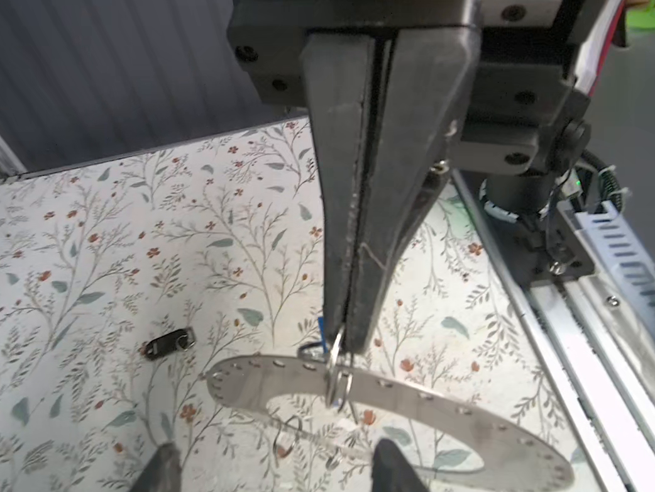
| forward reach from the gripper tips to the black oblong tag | 11.1 inches |
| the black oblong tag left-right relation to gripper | Left |
